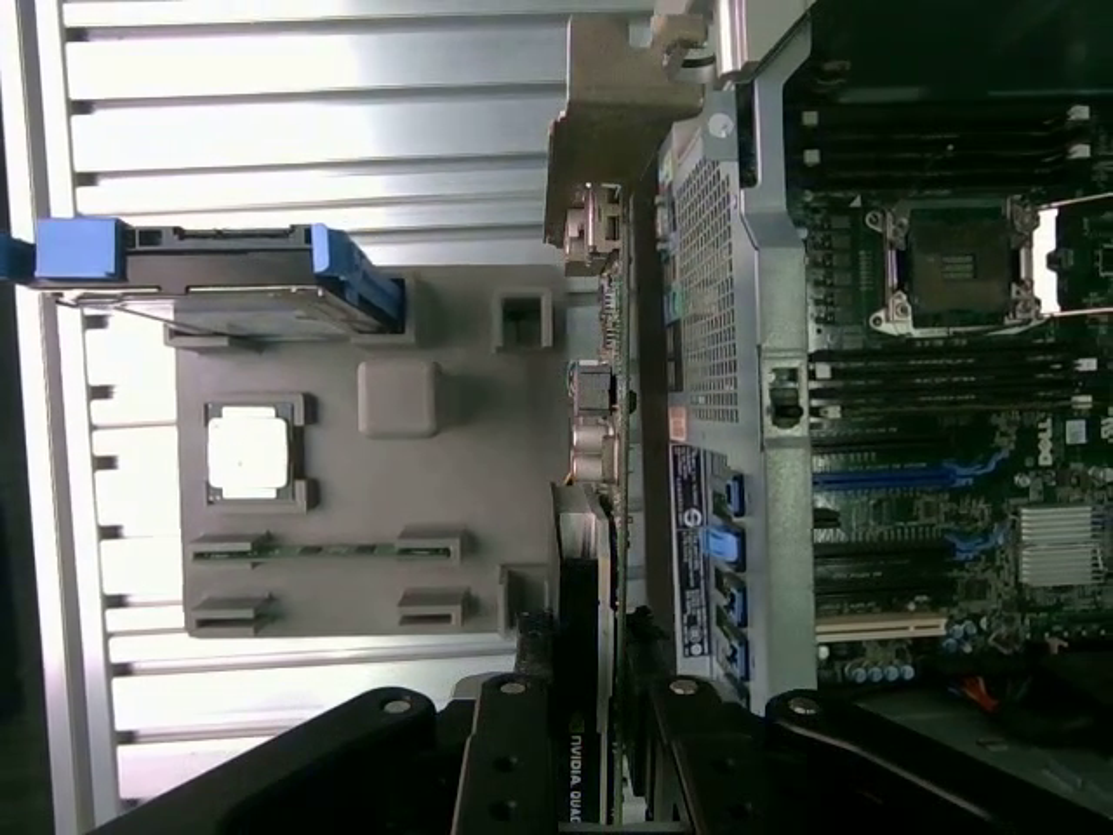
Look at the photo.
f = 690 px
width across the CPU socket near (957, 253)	0.081 meters
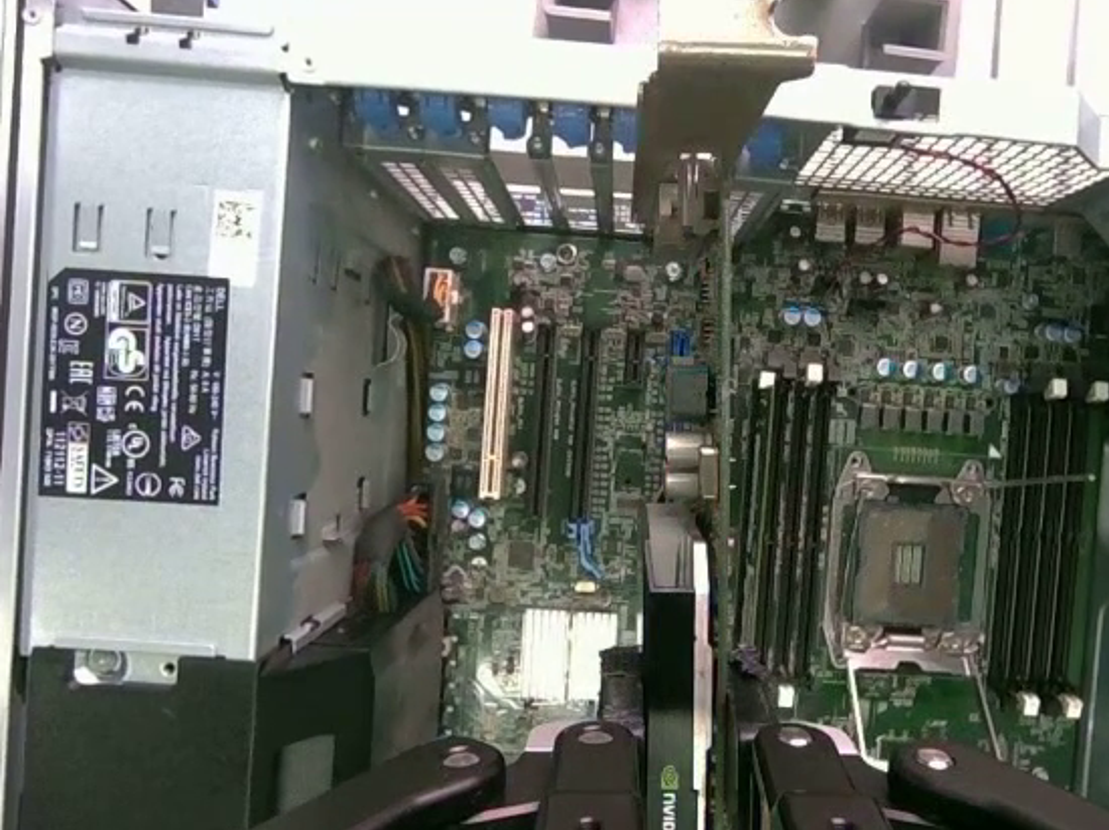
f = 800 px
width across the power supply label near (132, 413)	0.051 meters
